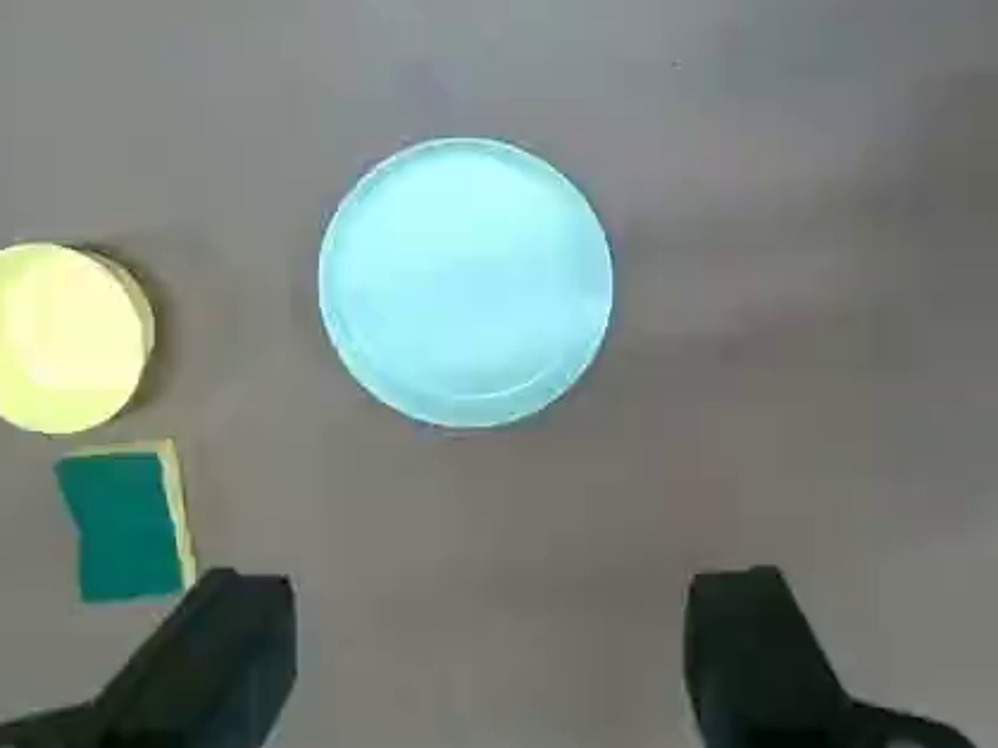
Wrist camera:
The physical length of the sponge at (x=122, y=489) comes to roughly 10.6 centimeters.
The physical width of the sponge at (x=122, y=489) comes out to 7.3 centimeters.
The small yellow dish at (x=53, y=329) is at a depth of 59.2 centimeters.
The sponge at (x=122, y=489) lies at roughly 61.3 centimeters from the camera.
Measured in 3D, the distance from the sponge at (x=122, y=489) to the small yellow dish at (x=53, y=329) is 11.5 centimeters.
